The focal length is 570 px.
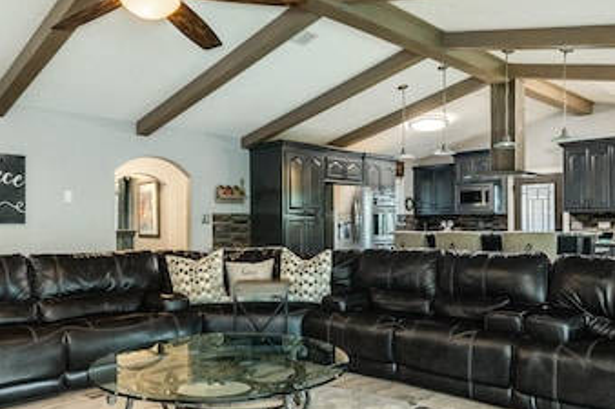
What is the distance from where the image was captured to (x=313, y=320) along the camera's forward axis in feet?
15.1

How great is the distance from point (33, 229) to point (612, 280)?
5.04 metres

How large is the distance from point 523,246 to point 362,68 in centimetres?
258

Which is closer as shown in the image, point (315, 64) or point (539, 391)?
point (539, 391)

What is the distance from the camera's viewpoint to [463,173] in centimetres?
979

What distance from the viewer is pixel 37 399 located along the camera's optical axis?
368 cm

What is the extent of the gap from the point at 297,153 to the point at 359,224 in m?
1.51

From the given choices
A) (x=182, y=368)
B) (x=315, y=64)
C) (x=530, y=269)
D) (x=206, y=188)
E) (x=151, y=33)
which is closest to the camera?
(x=182, y=368)

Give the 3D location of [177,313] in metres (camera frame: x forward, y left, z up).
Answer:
(4.49, 1.04, -0.87)

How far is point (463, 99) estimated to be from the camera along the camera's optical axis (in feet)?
26.8

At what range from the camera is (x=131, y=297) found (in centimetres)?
470

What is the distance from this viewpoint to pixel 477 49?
5999 mm

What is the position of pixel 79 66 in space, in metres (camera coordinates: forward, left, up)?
(5.12, 2.05, 1.23)

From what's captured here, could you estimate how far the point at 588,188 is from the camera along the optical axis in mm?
8193

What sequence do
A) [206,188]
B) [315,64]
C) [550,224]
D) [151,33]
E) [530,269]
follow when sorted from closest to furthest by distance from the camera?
[530,269] < [151,33] < [315,64] < [206,188] < [550,224]

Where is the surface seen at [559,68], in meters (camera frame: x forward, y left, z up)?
(6.44, -2.76, 1.49)

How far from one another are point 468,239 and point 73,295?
3.92 meters

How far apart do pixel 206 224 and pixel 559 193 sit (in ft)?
18.7

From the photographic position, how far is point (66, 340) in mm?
3774

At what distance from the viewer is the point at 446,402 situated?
367 cm

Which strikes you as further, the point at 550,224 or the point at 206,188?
the point at 550,224

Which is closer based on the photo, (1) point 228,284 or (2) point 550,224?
(1) point 228,284

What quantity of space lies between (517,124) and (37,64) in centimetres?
524
